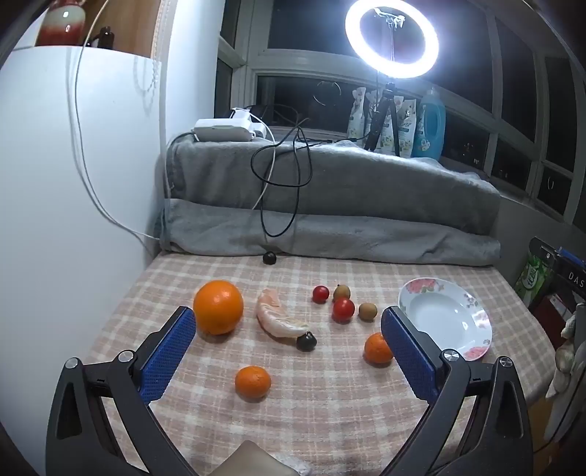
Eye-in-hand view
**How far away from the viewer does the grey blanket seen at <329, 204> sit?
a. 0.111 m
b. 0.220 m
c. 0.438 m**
c

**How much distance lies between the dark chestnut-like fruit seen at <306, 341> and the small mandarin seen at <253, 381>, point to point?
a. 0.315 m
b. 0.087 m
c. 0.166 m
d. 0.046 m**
b

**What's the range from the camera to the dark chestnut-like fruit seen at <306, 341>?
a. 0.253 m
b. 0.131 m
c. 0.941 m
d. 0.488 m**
a

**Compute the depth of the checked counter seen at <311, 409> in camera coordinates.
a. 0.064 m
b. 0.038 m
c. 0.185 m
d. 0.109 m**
c

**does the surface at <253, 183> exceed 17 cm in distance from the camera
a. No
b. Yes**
b

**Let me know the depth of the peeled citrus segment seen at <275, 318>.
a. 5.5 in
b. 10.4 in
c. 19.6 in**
b

